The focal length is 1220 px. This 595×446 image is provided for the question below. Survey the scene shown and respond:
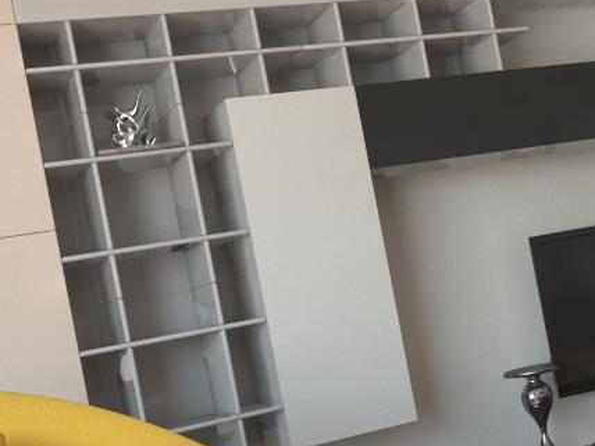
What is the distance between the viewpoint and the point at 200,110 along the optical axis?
486cm

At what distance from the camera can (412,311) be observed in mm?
5024

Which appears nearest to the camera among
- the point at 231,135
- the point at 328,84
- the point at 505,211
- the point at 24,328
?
the point at 24,328

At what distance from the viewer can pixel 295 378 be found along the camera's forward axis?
4.46 metres

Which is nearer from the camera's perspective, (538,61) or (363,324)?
(363,324)

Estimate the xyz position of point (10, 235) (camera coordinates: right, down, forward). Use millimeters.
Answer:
(-918, 45, 4257)

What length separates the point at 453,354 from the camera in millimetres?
5051

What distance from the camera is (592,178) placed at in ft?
17.5

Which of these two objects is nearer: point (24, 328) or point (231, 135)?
point (24, 328)

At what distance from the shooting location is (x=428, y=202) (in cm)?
510

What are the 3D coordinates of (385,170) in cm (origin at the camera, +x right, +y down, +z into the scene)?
(34, -20, 477)

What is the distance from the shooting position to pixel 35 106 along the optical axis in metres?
4.69

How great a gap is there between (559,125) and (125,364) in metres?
1.92

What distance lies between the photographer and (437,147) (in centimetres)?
472

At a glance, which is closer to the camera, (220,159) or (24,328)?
(24,328)

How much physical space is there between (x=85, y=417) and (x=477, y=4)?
8.40ft

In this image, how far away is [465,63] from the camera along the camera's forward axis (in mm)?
5132

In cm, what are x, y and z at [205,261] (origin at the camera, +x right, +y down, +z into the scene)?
(-32, 14, 446)

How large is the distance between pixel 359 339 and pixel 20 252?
1197mm

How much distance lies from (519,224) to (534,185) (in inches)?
7.5

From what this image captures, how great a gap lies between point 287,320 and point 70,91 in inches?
43.3

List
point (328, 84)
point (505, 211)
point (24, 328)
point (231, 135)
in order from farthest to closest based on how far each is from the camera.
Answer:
point (505, 211)
point (328, 84)
point (231, 135)
point (24, 328)

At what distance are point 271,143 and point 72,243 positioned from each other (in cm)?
81
